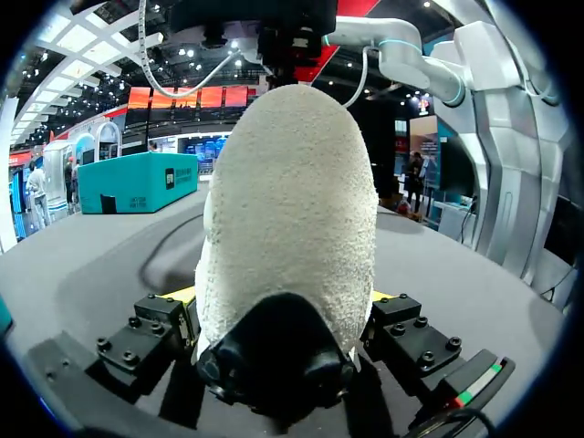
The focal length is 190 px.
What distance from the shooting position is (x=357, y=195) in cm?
7.0

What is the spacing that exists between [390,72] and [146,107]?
612.1 cm

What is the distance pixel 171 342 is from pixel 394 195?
372.9cm

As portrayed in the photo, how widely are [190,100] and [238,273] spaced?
5.999 m

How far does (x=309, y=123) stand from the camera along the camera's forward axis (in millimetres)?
72

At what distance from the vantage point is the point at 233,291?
0.207ft

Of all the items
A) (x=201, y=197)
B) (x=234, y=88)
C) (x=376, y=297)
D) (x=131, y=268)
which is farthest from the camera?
(x=234, y=88)

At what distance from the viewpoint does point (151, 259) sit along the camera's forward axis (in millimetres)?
185

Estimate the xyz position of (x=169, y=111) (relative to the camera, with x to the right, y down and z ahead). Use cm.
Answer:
(-329.4, -301.8, 412.2)

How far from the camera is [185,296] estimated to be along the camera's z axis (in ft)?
0.285

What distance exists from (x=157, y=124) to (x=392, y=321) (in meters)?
6.090

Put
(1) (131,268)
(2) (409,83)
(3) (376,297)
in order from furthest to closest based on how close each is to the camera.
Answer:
(2) (409,83) → (1) (131,268) → (3) (376,297)

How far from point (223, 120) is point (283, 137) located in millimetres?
5708

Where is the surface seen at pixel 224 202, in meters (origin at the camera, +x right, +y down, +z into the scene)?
(-0.023, -0.006, 0.069)

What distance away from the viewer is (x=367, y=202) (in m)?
0.072

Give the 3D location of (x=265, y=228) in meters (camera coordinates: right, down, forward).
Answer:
(-0.007, 0.004, 0.066)

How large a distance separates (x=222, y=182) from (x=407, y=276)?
203 millimetres

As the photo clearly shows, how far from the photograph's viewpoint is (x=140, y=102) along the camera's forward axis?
11.825 feet

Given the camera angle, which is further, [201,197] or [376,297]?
[201,197]

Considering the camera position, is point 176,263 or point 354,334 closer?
point 354,334

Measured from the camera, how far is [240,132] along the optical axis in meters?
0.071

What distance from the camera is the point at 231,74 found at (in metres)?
4.250

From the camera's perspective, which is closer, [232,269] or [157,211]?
[232,269]
